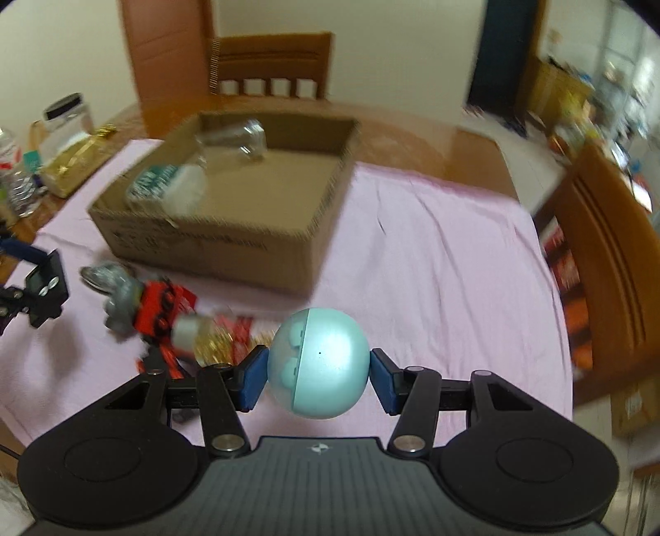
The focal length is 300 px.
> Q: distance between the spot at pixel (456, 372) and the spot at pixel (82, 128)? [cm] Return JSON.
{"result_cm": 73.1}
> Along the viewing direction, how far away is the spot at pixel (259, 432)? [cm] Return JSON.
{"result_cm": 20.9}
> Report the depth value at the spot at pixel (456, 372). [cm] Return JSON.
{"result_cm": 23.4}
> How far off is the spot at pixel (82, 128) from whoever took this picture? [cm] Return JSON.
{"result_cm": 42.1}
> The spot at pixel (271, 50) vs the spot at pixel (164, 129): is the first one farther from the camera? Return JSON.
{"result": true}
